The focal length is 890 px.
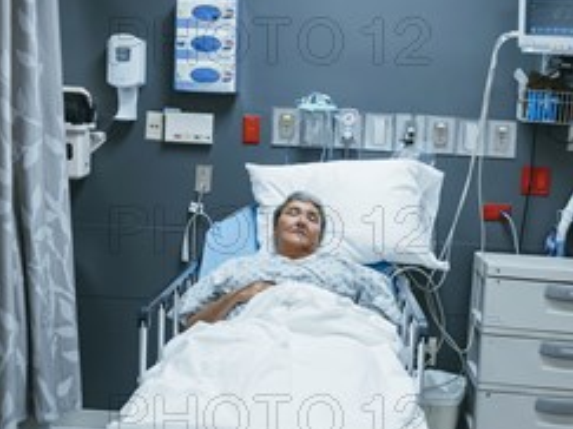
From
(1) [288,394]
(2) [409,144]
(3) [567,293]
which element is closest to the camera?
(1) [288,394]

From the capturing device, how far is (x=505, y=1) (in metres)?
3.35

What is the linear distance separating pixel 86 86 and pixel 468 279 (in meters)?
1.64

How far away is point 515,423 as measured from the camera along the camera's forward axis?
9.34 ft

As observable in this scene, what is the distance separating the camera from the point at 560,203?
3.38 meters

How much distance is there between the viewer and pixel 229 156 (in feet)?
11.4

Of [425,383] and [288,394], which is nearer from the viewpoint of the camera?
[288,394]

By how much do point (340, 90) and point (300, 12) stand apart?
1.05 feet

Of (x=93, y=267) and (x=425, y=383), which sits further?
(x=93, y=267)

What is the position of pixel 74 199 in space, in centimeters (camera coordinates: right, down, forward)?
(-82, -5, 354)

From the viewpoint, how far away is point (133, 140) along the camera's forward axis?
3.50 meters

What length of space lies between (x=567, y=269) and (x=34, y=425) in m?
1.91

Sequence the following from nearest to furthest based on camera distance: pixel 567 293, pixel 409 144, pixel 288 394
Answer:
1. pixel 288 394
2. pixel 567 293
3. pixel 409 144

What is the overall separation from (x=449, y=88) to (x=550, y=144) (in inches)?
17.4

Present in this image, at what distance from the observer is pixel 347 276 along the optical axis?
9.21ft

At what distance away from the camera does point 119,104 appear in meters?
3.47

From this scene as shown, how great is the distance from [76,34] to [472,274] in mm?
1761

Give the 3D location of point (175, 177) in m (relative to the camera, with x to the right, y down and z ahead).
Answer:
(-0.42, -0.14, 3.49)

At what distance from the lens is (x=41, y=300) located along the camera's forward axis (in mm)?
3007

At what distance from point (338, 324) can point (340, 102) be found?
1.33 meters

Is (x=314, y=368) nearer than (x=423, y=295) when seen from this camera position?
Yes

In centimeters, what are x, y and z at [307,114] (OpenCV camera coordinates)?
(8, -37, 338)

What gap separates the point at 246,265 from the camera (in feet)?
9.35
